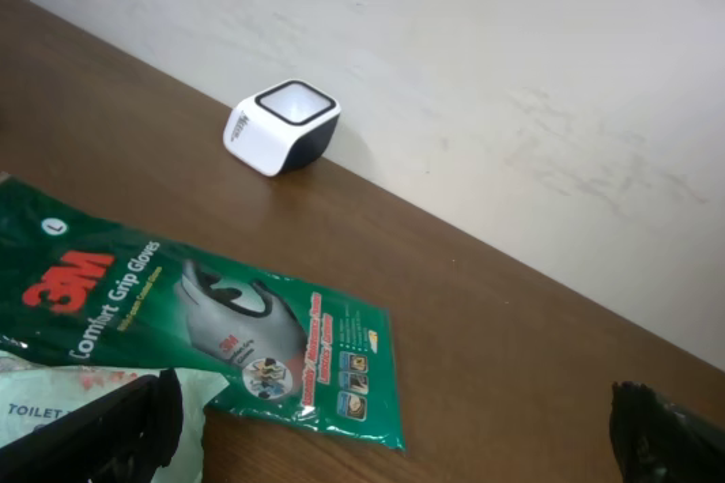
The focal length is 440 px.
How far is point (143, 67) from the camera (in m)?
0.643
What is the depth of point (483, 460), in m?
0.311
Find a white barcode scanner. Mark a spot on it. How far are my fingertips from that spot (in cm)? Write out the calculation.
Where the fingertips would meet: at (384, 405), depth ≈ 9.5 cm
White barcode scanner: at (282, 123), depth ≈ 50.8 cm
Ahead = object depth - fingertip depth = 50.8 - 9.5 = 41.3 cm
Right of the fingertips ≈ -11.8 cm
Down from the fingertips ≈ -17.3 cm
Total distance = √(ahead² + right² + down²) = √(41.3² + (-11.8)² + (-17.3)²) = 46.3 cm
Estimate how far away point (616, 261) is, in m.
0.605
